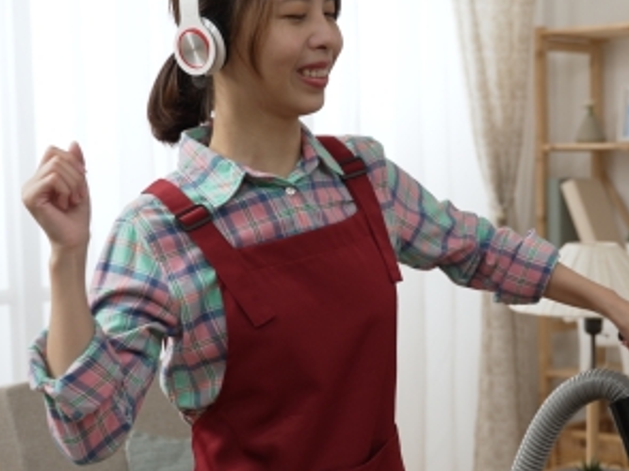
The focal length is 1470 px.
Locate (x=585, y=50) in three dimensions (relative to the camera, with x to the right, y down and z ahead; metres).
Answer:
(0.91, -0.63, 4.92)

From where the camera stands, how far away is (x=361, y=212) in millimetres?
1521

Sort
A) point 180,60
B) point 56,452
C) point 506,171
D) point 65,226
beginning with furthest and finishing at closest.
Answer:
point 506,171 → point 56,452 → point 180,60 → point 65,226

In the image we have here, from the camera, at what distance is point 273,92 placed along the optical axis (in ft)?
4.65

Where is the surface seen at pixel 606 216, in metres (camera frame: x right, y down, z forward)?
(0.95, -0.06, 4.72)

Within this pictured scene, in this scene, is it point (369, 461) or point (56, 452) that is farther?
point (56, 452)

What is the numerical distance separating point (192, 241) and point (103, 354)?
0.64ft

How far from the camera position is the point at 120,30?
3697 millimetres

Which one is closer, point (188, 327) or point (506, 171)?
point (188, 327)

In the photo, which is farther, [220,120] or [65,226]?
[220,120]

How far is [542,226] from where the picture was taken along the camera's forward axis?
4.78 meters

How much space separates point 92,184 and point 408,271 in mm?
1219

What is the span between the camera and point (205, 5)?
1430mm

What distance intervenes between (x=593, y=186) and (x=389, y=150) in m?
0.76

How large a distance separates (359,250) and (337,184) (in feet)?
0.27

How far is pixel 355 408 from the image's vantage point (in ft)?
4.72

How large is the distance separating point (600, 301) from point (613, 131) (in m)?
3.54

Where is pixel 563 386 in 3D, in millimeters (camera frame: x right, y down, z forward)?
(275, 167, 1604)

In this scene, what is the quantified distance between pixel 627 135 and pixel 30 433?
2622 mm

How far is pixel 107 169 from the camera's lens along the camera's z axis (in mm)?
3716

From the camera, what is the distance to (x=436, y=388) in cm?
457

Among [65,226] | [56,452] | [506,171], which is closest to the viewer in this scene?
[65,226]

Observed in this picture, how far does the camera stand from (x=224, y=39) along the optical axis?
1.43 meters
